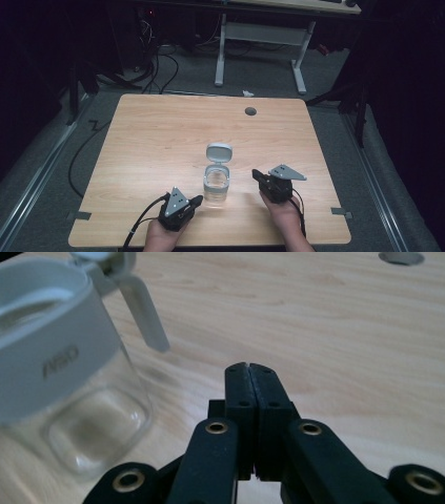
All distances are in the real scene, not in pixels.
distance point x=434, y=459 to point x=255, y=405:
14.6 centimeters.
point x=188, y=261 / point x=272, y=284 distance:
13.5 centimeters.
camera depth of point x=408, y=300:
26.6 centimeters.
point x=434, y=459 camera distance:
15.9 centimeters.
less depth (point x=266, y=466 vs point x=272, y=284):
Point x=266, y=466.
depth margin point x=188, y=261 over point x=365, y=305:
10.8 centimeters.
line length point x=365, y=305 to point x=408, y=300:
4.4 centimeters.
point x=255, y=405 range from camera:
8.2 centimeters.
